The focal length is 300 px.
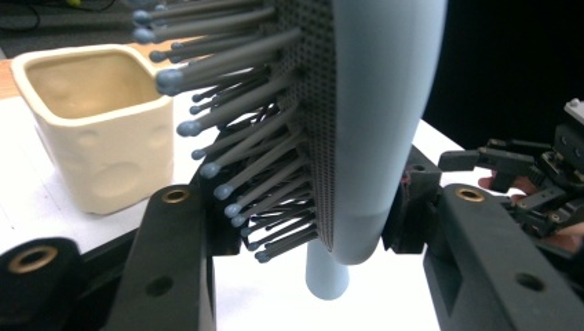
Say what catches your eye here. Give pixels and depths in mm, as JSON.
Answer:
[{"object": "cream cup", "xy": [97, 124], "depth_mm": 183}]

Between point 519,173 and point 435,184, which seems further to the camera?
point 519,173

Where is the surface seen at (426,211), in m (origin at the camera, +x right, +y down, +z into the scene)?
(0.038, 0.013, 0.085)

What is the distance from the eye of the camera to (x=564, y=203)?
0.840 feet

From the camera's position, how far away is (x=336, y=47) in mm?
50

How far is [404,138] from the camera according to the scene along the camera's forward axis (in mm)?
61

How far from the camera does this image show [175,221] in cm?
7.0

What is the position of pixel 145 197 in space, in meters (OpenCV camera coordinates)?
(-0.135, 0.029, 0.274)

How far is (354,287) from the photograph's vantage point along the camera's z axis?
0.28 meters

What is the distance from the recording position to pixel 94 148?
192 millimetres

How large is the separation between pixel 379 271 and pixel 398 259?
2.9 cm

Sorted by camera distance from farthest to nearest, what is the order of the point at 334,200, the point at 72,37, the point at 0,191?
1. the point at 72,37
2. the point at 0,191
3. the point at 334,200

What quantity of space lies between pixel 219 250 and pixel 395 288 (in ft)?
0.83

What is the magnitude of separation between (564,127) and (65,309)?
1.210 ft

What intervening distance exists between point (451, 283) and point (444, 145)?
454 mm

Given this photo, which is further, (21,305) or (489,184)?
(489,184)

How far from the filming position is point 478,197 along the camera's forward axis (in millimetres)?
78

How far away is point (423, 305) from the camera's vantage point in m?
0.29
